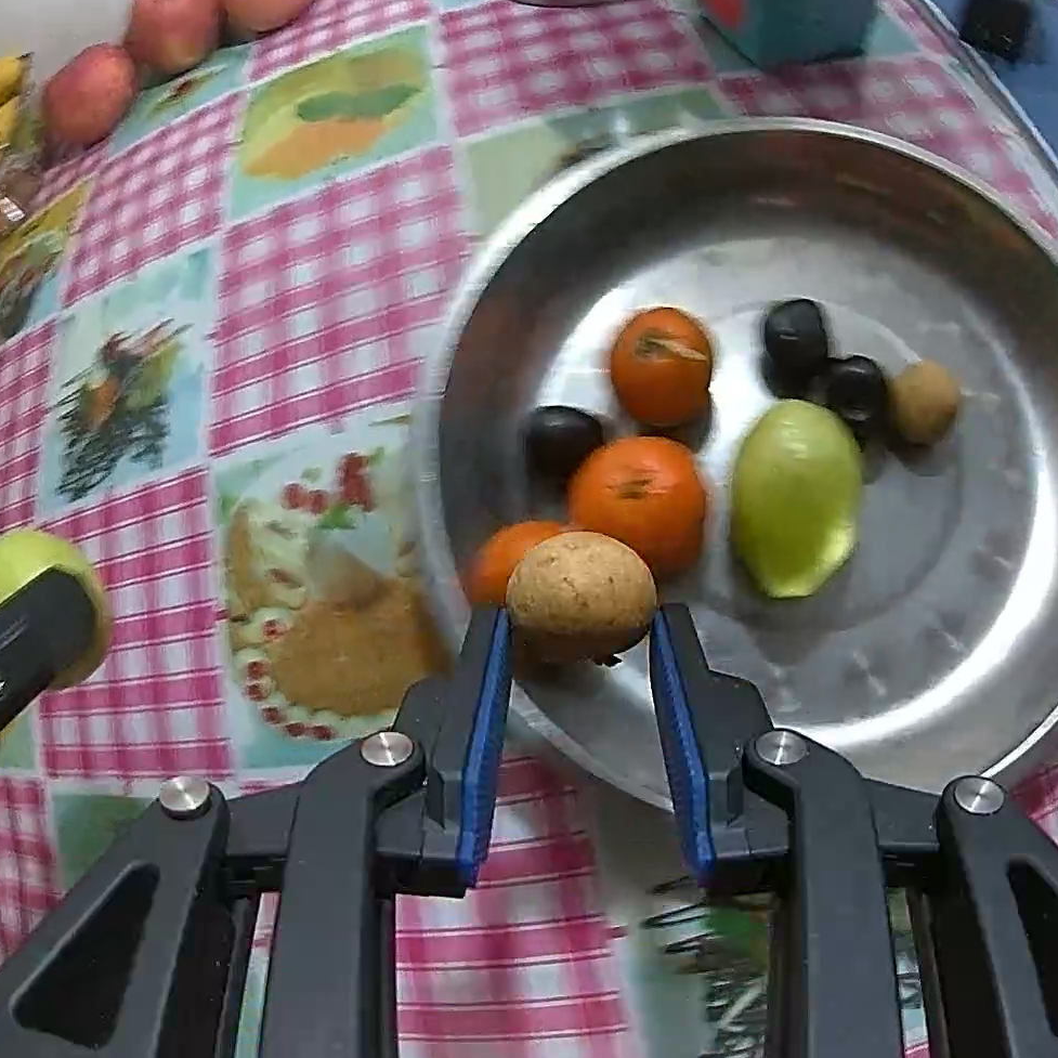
Question: in the image, relative to the green fruit seen at (x=796, y=498), is the small round brown fruit seen at (x=583, y=596) left or right?
Answer: left

Question: With the small round brown fruit seen at (x=583, y=596) as the destination, does the green fruit seen at (x=796, y=498) travel closer to the camera or farther from the camera?
Answer: closer

Question: Does the small round brown fruit seen at (x=583, y=596) have a width larger than 4 centimetres? Answer yes or no.
Answer: No.

